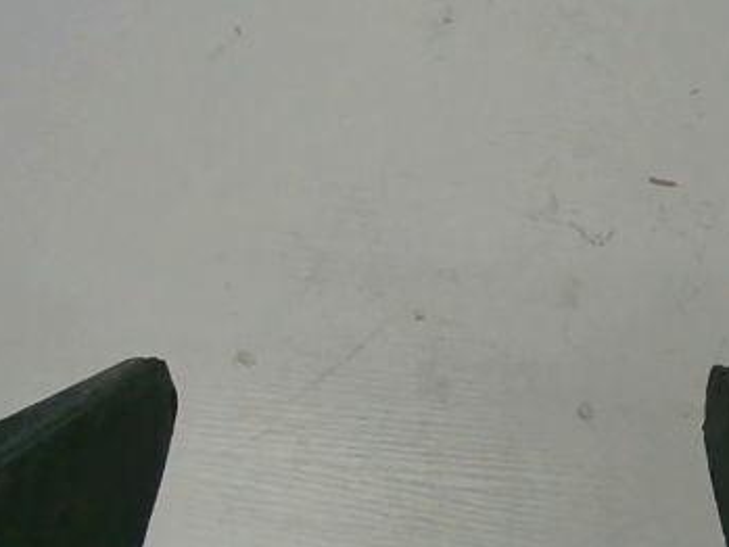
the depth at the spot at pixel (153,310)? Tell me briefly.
About 0.374 metres.
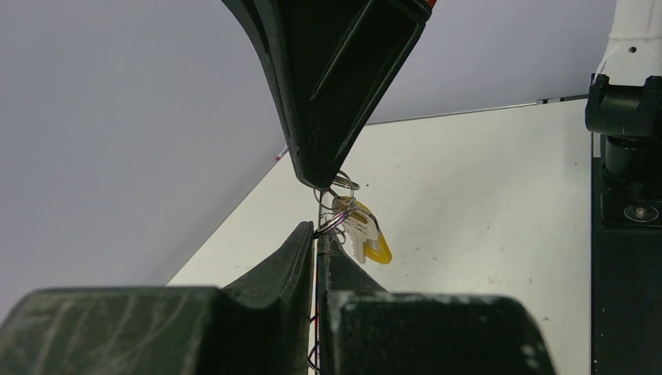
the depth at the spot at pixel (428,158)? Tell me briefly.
About 0.676 metres.
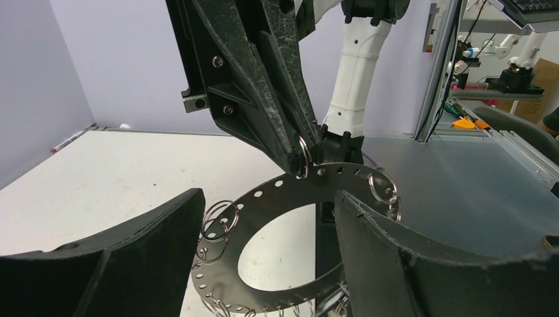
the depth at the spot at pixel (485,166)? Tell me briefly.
About 0.704 metres.
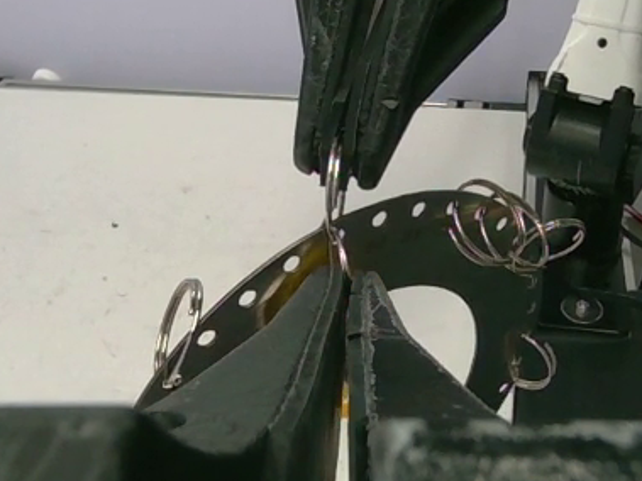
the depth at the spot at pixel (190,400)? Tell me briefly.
About 0.084 metres.
